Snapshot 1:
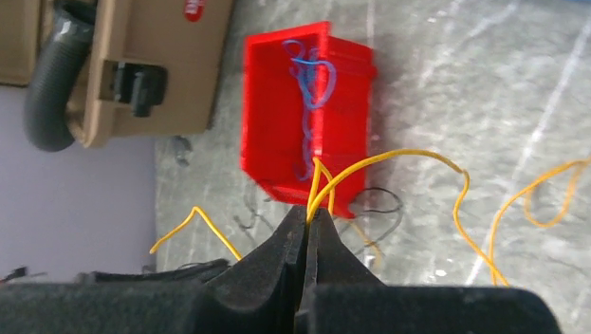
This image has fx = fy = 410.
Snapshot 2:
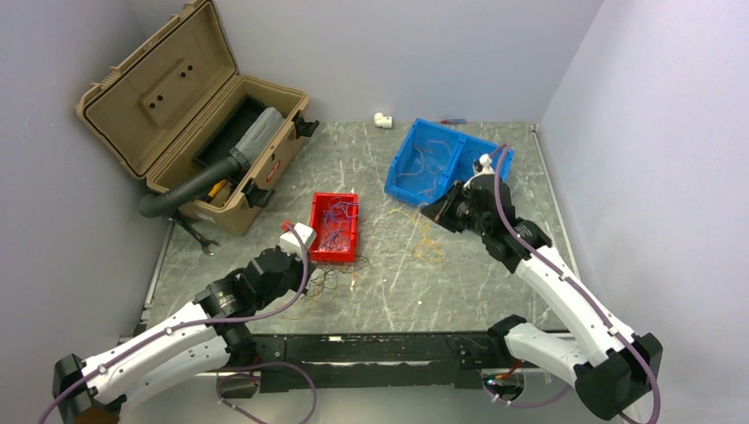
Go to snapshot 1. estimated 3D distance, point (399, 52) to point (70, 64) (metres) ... 0.392
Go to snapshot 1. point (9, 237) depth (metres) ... 0.689
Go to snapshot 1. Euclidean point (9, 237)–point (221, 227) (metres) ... 0.351
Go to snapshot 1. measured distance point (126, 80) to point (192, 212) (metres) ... 0.229
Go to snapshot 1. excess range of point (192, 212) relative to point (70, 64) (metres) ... 0.132
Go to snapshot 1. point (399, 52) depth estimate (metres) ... 0.387
